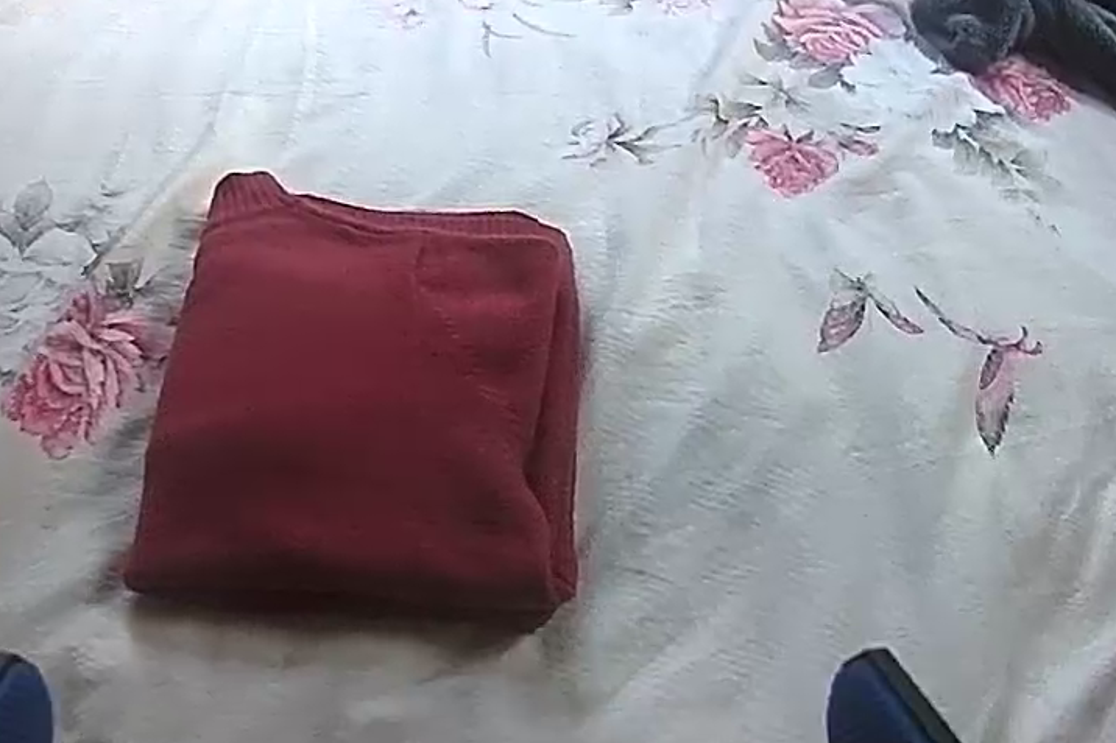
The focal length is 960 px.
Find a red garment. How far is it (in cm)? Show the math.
Pixel: (363, 424)
Edges: (165, 377), (575, 440)
Size in pixels = sqrt((575 - 165)^2 + (440 - 377)^2) = 415 px
Physical size: about 24.4 cm
Distance = focal length * physical size / size in pixels = 960 * 24.4 / 415 = 56.4 cm
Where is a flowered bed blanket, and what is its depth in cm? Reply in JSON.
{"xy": [909, 388], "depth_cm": 58.3}
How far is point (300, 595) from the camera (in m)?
0.501
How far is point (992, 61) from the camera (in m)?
0.817
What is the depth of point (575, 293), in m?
0.604
